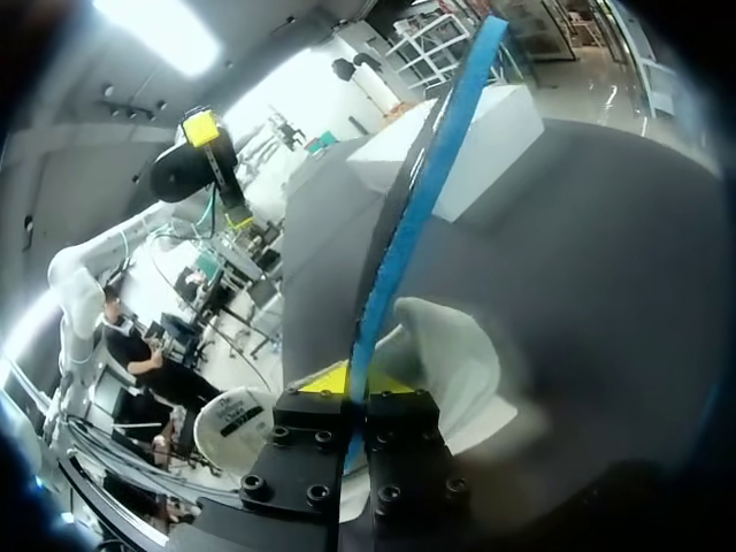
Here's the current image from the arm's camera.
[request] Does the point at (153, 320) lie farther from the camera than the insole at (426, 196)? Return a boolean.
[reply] true
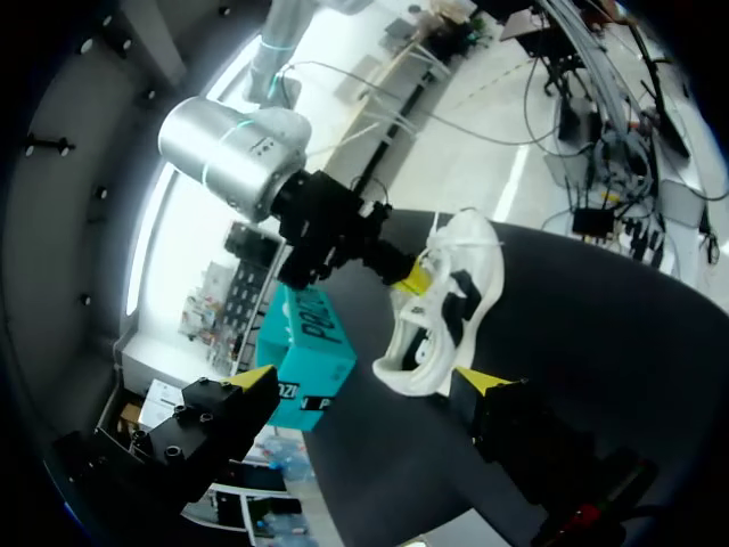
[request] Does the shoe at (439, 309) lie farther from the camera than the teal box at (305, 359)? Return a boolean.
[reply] false
